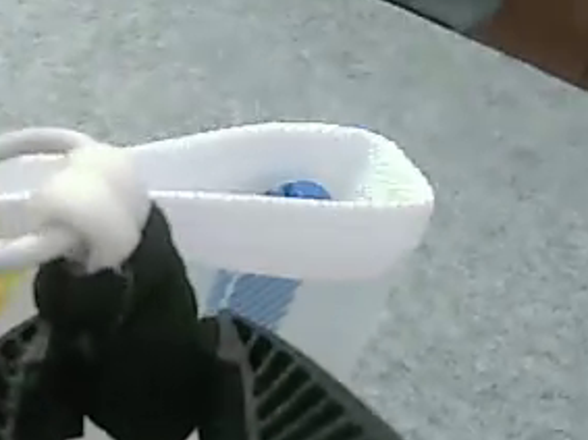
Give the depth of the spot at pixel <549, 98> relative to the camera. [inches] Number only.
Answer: 19.0
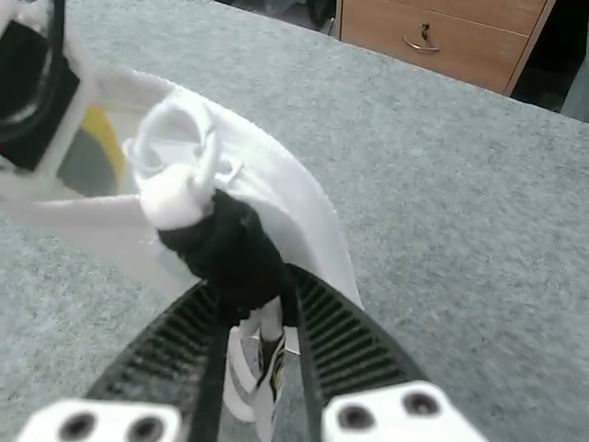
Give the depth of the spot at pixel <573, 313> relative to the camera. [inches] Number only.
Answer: 11.4
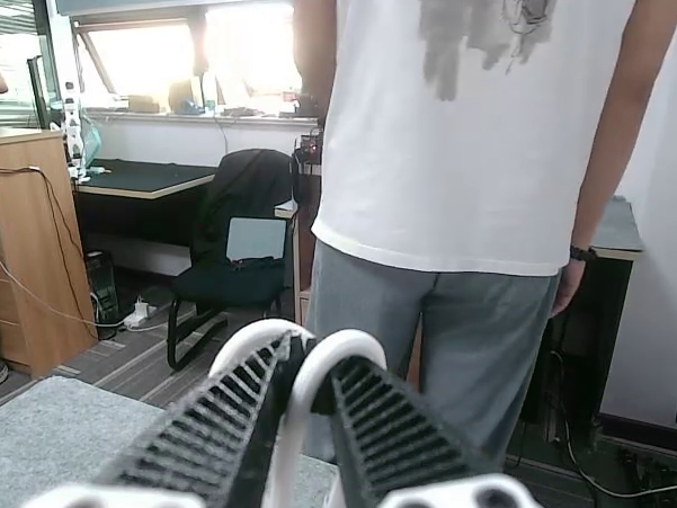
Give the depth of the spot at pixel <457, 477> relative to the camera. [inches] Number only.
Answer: 3.3
